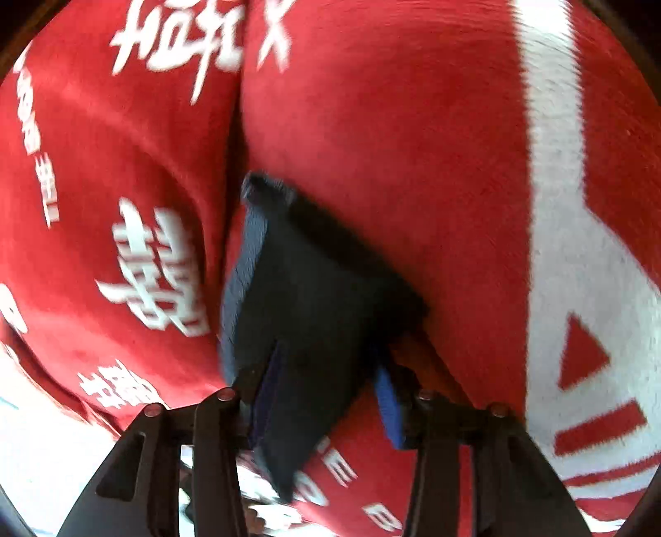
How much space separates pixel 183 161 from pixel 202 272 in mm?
136

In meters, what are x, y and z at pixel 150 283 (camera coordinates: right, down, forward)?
(-0.211, 0.007, 0.253)

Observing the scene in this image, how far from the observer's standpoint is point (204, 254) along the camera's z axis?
265mm

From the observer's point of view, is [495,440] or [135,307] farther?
[135,307]

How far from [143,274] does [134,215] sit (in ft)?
0.247

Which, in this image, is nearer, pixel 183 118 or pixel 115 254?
pixel 183 118

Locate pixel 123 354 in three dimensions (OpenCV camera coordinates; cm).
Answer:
(-33.9, 12.8, 30.9)

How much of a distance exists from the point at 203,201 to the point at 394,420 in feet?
0.783

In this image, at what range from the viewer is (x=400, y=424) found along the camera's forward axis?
0.068 metres

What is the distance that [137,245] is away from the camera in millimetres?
222

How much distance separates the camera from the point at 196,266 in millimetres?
266

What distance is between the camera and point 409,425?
0.067m

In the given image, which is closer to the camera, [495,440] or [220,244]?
[495,440]

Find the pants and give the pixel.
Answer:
[306, 298]

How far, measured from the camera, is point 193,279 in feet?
0.892

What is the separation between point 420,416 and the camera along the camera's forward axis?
7.0cm

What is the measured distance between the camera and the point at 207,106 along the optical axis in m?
0.166

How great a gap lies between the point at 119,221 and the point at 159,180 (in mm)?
69
